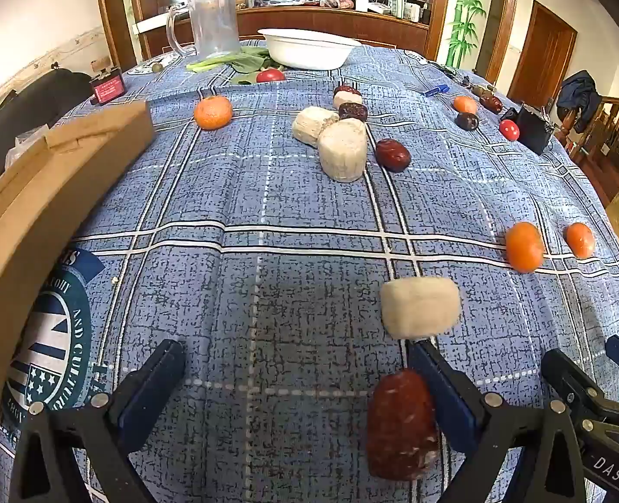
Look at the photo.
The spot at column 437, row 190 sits 17.7 cm from the camera.
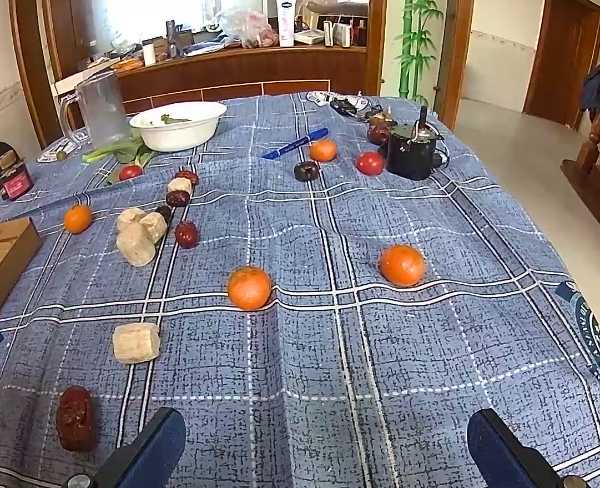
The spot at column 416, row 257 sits 24.5 cm from the camera.
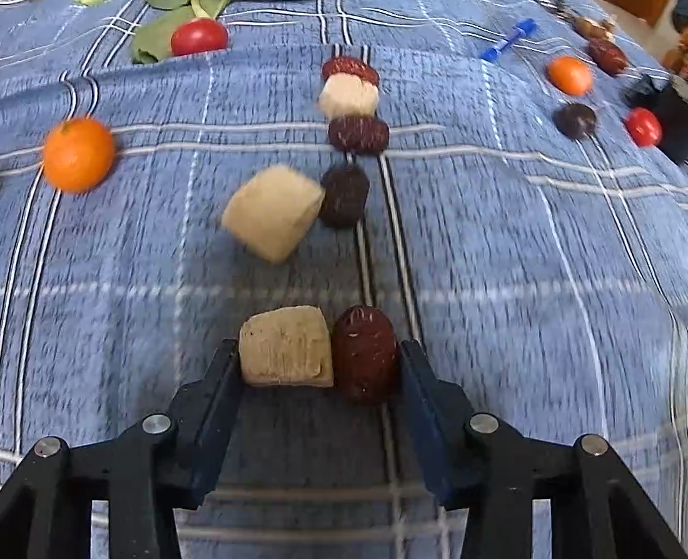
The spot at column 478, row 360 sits 13.3 cm from the camera.
